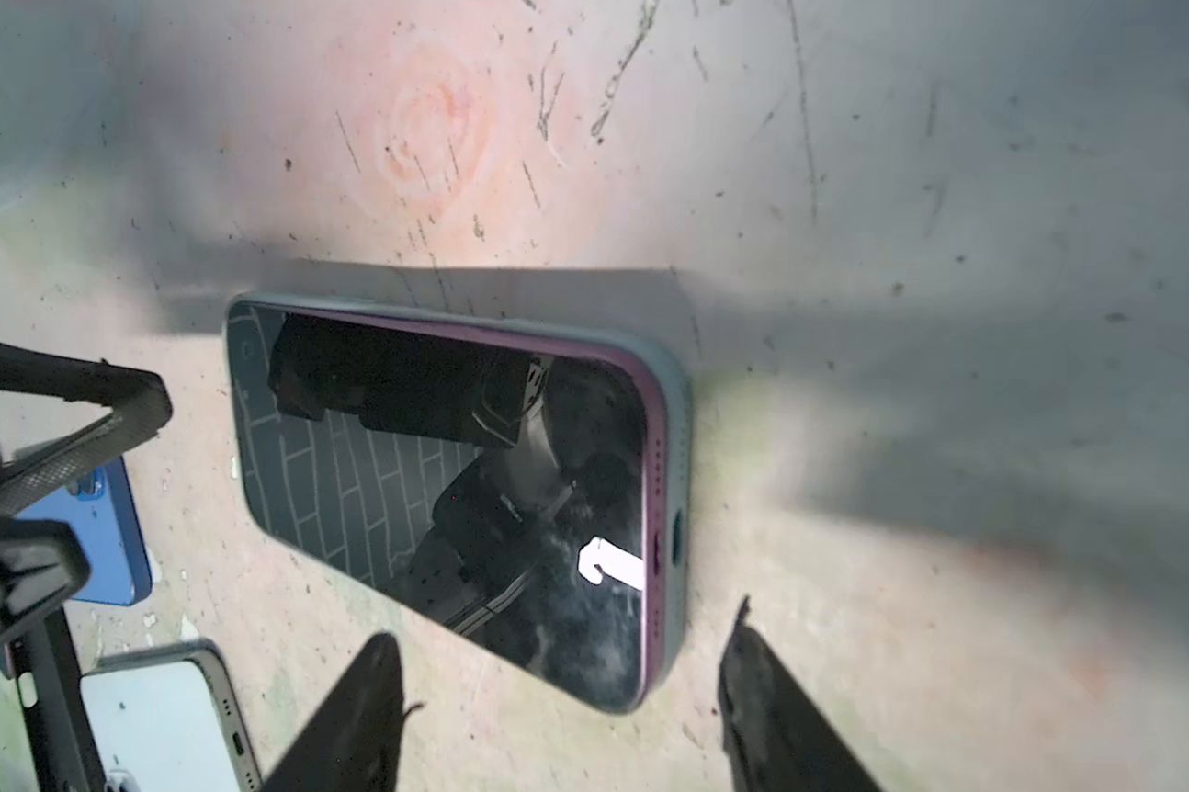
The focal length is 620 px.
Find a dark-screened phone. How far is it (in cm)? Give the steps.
Pixel: (439, 486)
Opposite edges: (437, 622), (474, 318)
Span in the image = √((474 − 437)² + (622 − 318)²) = 306 px
Real span ≈ 7.4 cm
Depth = focal length × real span ÷ span in the image = 620 × 7.4 ÷ 306 = 15.0 cm
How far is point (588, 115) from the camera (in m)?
0.130
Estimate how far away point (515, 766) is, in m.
0.167
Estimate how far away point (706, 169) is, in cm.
11.9
